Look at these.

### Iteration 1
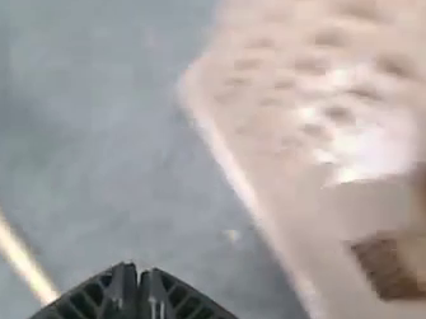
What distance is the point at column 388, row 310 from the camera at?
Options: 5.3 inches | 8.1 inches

8.1 inches

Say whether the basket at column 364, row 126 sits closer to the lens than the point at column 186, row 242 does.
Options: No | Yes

Yes

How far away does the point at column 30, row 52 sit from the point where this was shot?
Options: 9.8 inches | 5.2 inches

9.8 inches


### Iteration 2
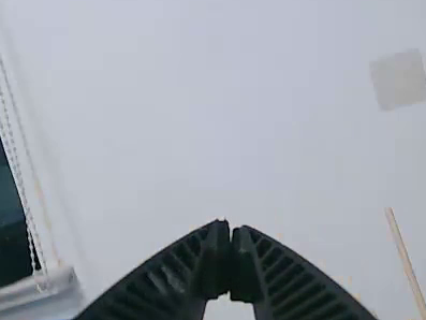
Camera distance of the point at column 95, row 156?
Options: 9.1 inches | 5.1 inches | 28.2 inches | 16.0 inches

28.2 inches

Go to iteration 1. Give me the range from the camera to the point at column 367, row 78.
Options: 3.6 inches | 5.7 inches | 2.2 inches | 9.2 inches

5.7 inches

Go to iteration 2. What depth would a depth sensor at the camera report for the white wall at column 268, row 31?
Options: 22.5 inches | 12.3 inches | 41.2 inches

22.5 inches


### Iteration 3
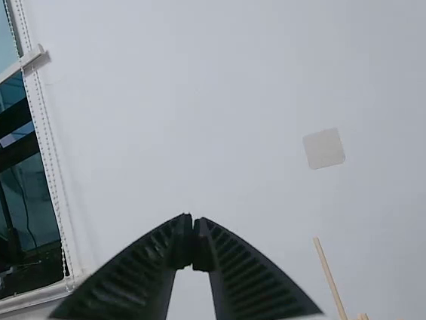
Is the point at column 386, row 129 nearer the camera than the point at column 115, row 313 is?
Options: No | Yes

No

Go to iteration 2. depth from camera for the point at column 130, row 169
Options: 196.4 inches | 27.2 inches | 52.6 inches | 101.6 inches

27.2 inches

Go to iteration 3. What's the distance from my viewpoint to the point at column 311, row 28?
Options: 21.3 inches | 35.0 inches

21.3 inches

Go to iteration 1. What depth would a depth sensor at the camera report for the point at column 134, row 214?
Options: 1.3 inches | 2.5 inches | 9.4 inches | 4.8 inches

9.4 inches

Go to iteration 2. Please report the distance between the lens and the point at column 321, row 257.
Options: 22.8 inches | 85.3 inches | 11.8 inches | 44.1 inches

22.8 inches

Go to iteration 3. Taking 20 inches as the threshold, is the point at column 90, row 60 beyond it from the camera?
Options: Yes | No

Yes

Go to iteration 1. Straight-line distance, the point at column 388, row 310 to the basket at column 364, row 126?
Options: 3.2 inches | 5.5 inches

3.2 inches

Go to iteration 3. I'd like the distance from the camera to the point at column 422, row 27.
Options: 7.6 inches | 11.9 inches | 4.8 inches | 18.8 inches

18.8 inches

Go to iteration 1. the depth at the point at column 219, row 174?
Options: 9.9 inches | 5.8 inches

9.9 inches

